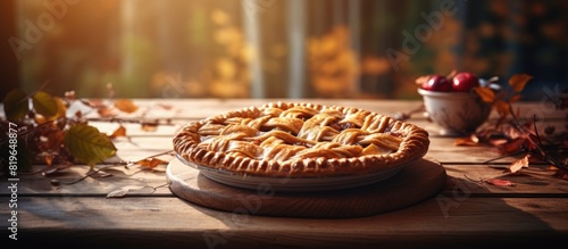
Which is closer: the spot at (440, 96), the round wooden serving board?
A) the spot at (440, 96) B) the round wooden serving board
B) the round wooden serving board

Give me the depth of the white ceramic bowl.
A) 1876 mm B) 3841 mm C) 2685 mm D) 1311 mm
D) 1311 mm

Would you say the dried autumn leaf @ (88, 144) sits under 2000 mm away from the camera?
A) No B) Yes
B) Yes

the depth at the baked pie?
A) 601 mm B) 1050 mm
B) 1050 mm

Can you tell how far the spot at (278, 196) is from the camera?
A) 966 mm B) 320 mm C) 556 mm
A) 966 mm

